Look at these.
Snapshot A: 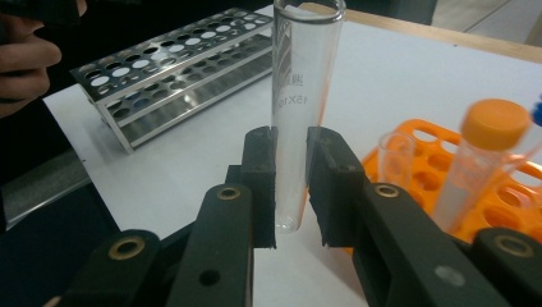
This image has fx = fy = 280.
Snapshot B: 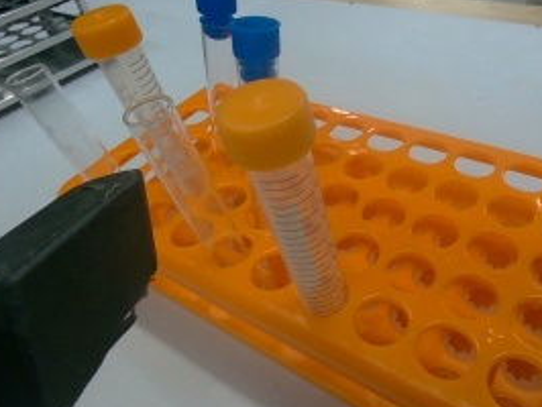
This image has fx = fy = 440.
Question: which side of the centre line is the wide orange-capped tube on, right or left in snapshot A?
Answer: right

